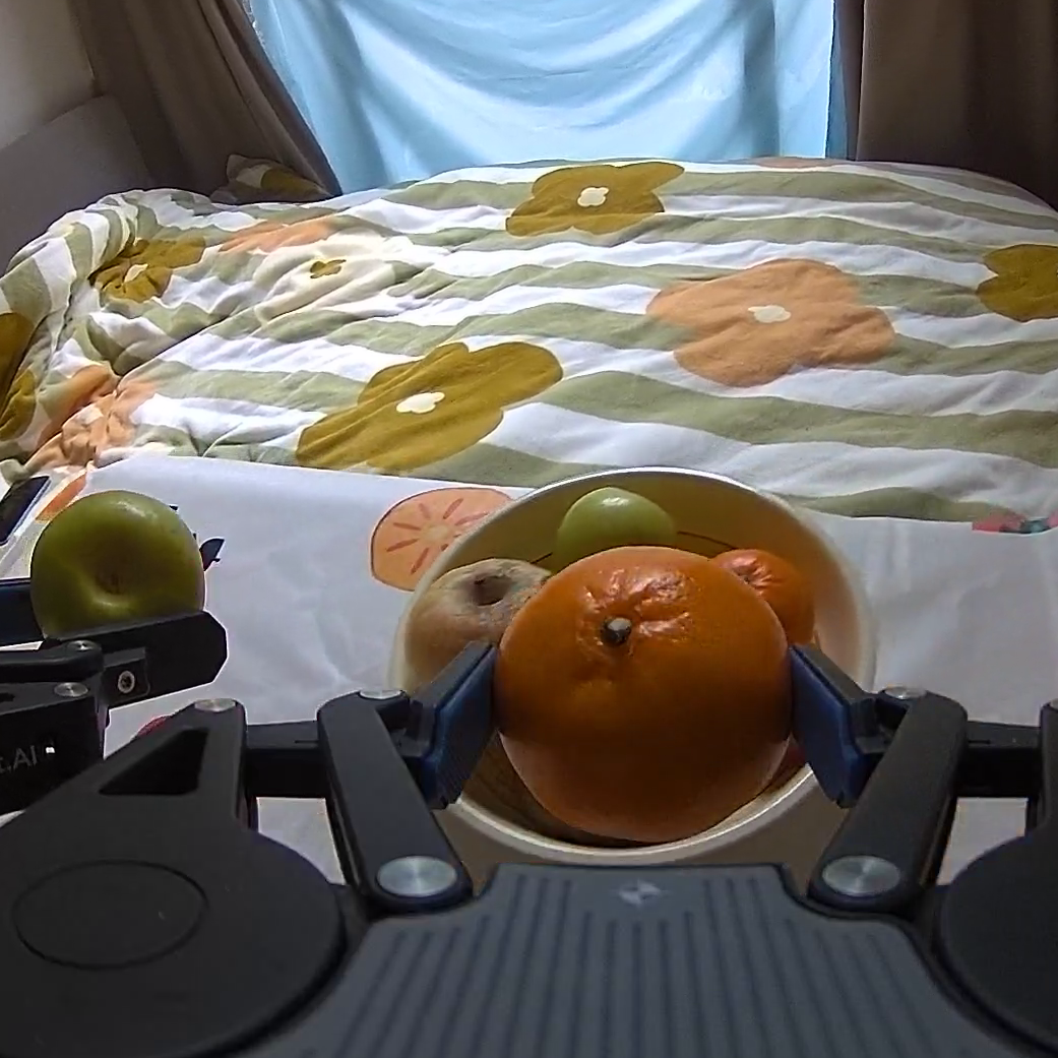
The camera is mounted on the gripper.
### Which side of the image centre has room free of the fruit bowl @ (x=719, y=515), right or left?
left

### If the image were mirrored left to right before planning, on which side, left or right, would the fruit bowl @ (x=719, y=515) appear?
left

